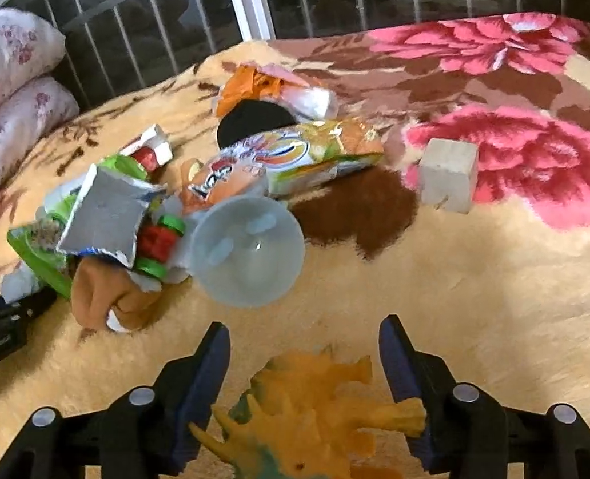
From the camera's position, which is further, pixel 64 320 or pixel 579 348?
pixel 64 320

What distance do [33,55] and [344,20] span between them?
25.41 inches

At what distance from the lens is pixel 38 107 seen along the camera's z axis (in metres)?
0.534

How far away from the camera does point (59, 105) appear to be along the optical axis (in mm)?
592

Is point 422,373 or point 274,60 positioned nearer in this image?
point 422,373

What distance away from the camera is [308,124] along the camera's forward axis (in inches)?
10.04

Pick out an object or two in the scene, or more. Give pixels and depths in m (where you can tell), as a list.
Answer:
- silver foil wrapper (105, 217): 0.182 m
- orange snack bag (297, 160): 0.228 m
- wooden block (448, 174): 0.206 m
- clear plastic cup (248, 251)
- orange toy dinosaur (302, 440): 0.078 m

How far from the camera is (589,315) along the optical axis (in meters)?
0.137

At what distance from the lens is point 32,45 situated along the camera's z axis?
47.8 centimetres

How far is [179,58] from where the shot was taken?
0.723m

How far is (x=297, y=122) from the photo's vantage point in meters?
0.278

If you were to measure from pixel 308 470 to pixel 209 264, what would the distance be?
0.458 ft

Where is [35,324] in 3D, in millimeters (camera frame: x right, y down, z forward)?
(-201, 65, 211)

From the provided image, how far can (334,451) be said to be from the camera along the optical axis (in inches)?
3.06

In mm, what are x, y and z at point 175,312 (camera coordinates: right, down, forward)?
(-74, 45, 205)

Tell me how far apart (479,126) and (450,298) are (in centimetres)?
19.1

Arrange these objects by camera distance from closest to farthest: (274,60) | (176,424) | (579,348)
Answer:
(176,424) → (579,348) → (274,60)

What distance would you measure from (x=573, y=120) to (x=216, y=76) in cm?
51.2
